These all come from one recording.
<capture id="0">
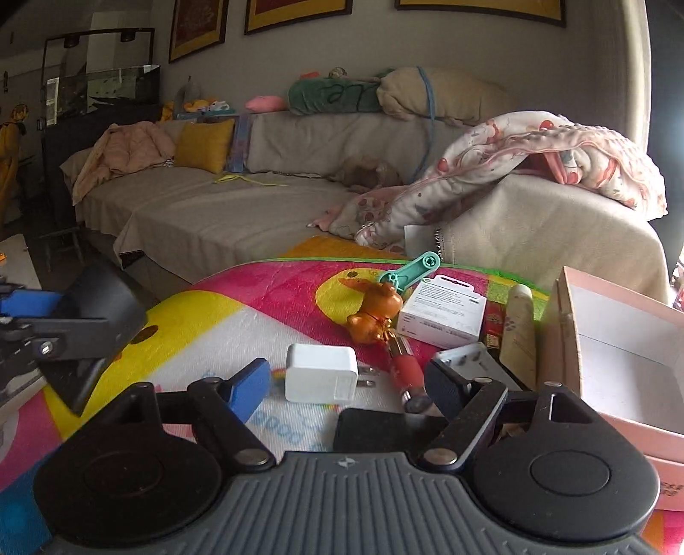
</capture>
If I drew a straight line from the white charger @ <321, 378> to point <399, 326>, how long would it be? 9.8 cm
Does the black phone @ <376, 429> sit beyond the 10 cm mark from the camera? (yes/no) yes
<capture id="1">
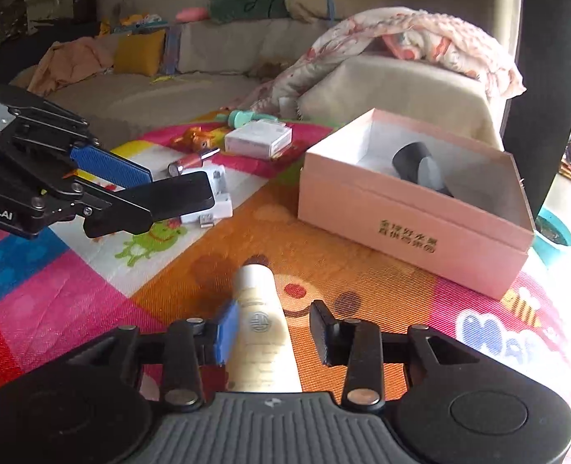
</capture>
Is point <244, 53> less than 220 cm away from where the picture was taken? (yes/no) yes
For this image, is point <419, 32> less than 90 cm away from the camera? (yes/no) yes
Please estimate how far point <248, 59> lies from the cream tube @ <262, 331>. 129.2 cm
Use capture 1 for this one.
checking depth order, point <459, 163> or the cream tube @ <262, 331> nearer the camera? the cream tube @ <262, 331>
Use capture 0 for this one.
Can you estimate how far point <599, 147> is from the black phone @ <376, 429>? 42.7 cm
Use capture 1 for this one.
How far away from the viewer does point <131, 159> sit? 36.6 cm
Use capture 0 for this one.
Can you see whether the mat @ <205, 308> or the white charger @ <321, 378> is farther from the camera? the mat
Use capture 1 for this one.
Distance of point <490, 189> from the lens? 33.3 cm
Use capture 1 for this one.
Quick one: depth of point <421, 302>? 21.0 cm
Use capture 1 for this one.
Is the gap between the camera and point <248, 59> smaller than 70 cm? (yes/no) no
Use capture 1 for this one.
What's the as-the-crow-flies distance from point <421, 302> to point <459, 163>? 22.6 cm
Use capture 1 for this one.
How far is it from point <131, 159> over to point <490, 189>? 47.2 cm
